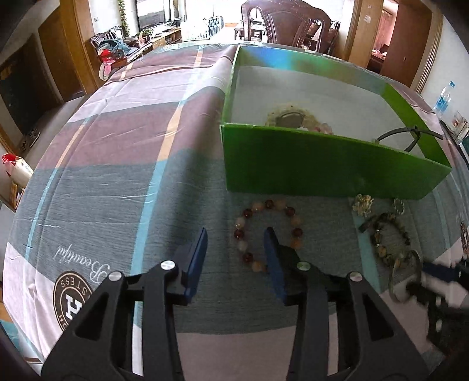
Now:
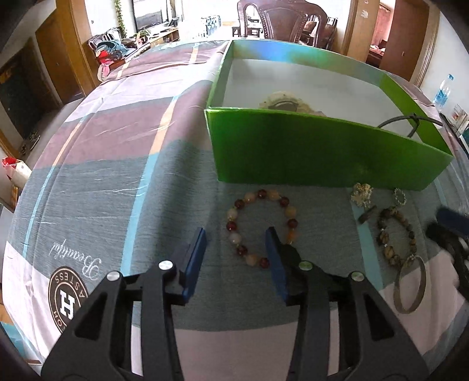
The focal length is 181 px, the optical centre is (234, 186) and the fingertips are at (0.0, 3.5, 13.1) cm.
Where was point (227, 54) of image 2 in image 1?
[235, 62]
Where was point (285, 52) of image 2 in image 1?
[290, 60]
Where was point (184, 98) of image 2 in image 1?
[191, 104]
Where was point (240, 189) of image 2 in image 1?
[248, 198]
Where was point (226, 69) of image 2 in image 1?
[235, 78]
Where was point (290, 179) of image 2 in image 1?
[295, 190]
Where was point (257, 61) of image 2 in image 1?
[263, 68]
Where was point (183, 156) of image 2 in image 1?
[192, 165]
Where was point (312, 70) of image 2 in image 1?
[316, 78]
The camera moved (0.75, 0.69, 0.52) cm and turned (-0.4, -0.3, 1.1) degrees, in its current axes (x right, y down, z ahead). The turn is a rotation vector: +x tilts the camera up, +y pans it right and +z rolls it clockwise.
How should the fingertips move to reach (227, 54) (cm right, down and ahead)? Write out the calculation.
In image 1: (235, 62)
Lens distortion: too large to triangulate
Depth ≈ 16.2 cm
Right of the camera ≈ -0.8 cm
Down from the camera ≈ -14.6 cm
From the fingertips = (right, down, depth) − fingertips = (-0.8, -14.6, 16.2) − (0.0, 3.5, 13.1) = (-0.8, -18.1, 3.1) cm
Would the fingertips close on that exact spot? no
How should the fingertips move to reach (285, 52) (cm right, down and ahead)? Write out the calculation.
In image 1: (290, 60)
Lens distortion: too large to triangulate
Depth ≈ 20.8 cm
Right of the camera ≈ 7.7 cm
Down from the camera ≈ -20.0 cm
From the fingertips = (right, down, depth) − fingertips = (7.7, -20.0, 20.8) − (0.0, 3.5, 13.1) = (7.7, -23.5, 7.7) cm
Would the fingertips close on that exact spot? no
